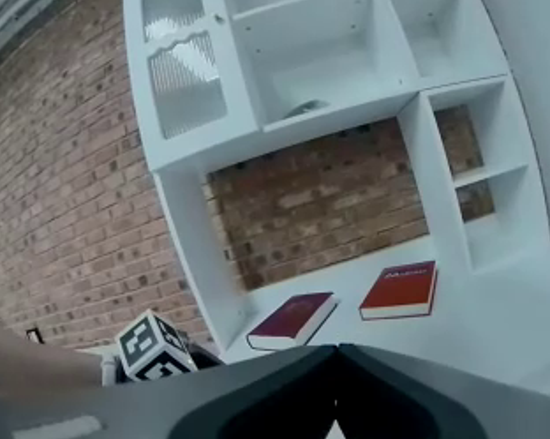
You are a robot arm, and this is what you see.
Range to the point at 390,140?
84.3 cm
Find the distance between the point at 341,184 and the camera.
89.2 cm
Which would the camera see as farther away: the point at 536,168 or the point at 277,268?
the point at 277,268
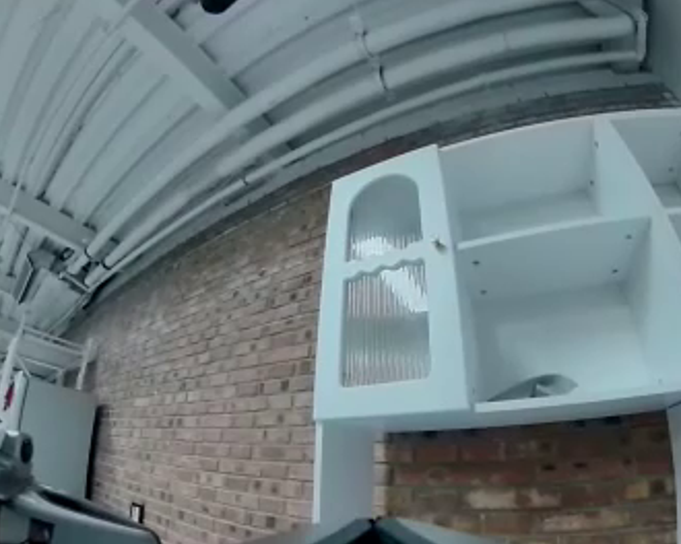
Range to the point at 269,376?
109.4 cm
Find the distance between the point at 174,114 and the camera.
176.6 cm
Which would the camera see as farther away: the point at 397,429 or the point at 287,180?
the point at 287,180
